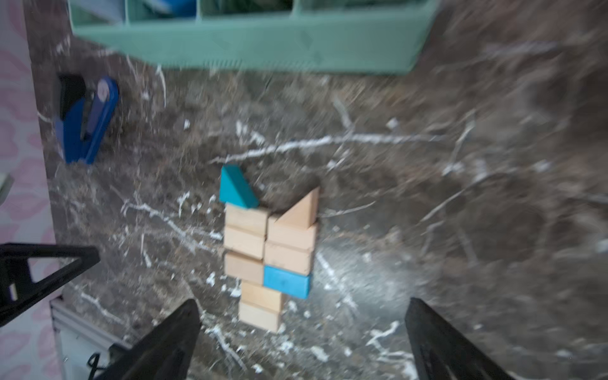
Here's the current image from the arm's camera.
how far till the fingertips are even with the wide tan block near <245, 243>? 0.158 m.
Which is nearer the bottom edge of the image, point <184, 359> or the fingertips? Point <184, 359>.
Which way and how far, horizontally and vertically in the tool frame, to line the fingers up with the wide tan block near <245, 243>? 0.075 m left / 0.094 m down.
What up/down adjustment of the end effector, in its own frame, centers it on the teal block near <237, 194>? 0.029 m down.
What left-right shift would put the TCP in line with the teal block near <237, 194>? 0.078 m left.
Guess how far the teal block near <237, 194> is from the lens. 0.253 m.
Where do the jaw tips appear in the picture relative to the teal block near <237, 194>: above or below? Below.
